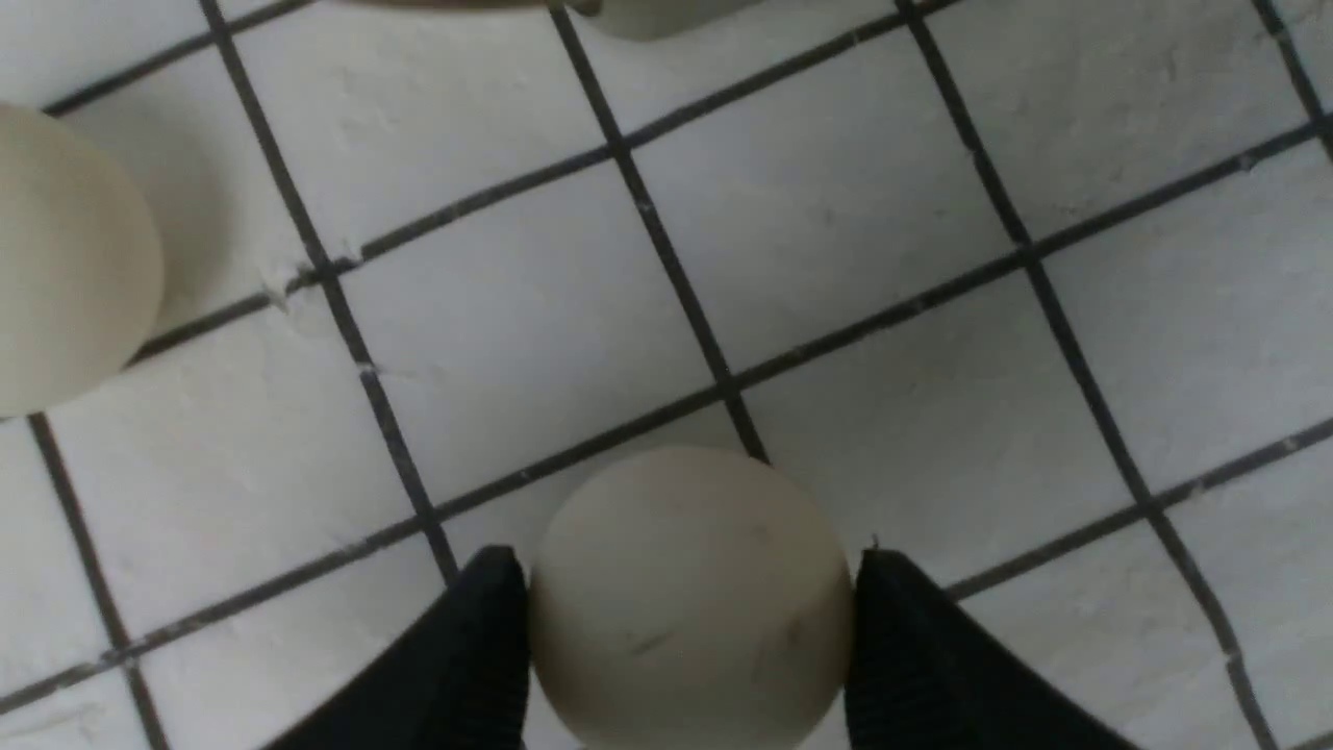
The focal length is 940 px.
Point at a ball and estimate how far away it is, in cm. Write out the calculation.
Pixel: (692, 597)
Edge pixels: (530, 598), (852, 598)
Size in the image = 852 - 530 = 322 px
Actual size ≈ 3.8 cm
Distance = focal length × actual size / size in the image = 940 × 3.8 / 322 = 11.1 cm
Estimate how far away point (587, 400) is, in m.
0.140
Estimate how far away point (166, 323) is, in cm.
14.2
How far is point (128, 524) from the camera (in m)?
0.140
